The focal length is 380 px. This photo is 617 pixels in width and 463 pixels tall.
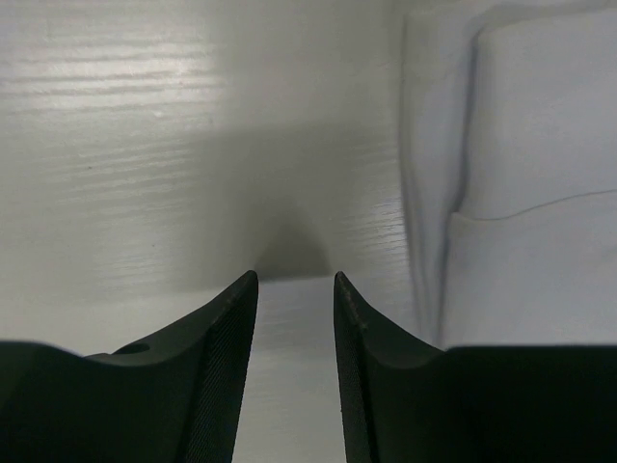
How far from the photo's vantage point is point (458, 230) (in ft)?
0.521

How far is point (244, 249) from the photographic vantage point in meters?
0.151

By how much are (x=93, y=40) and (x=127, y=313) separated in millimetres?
101

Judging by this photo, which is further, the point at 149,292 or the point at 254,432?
the point at 254,432

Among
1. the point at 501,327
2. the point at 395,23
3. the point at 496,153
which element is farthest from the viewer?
the point at 501,327

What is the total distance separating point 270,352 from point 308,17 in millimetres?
135

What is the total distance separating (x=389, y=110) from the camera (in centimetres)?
13.6

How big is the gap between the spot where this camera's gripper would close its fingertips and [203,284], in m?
0.037

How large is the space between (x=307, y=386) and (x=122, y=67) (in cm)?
15.5

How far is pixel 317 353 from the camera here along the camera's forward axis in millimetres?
176

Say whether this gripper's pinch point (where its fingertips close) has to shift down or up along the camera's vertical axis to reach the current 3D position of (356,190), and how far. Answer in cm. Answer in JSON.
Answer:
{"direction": "up", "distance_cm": 3.4}

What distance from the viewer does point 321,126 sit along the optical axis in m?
0.135

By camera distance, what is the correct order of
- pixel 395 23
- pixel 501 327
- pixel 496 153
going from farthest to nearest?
1. pixel 501 327
2. pixel 496 153
3. pixel 395 23

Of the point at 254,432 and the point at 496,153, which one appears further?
the point at 254,432

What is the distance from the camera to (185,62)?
0.122 m

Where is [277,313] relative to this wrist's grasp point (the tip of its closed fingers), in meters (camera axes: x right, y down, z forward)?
(-0.008, 0.017, 0.015)

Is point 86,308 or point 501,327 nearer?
point 86,308

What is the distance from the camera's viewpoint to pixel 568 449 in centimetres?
2.9

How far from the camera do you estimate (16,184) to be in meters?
0.131

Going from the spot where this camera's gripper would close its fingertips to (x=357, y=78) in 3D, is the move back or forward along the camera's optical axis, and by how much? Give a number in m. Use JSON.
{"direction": "back", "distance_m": 0.019}

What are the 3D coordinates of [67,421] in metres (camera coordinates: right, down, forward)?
(-0.025, 0.019, 0.038)

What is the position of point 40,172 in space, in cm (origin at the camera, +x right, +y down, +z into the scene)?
(-9.3, -2.2, 13.0)

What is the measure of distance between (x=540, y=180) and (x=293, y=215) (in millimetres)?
103

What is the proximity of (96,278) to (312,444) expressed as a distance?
140mm

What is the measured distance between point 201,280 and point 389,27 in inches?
4.57

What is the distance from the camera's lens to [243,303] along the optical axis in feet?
0.377

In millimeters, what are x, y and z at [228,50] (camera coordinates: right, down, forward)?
(-26, -60, 122)
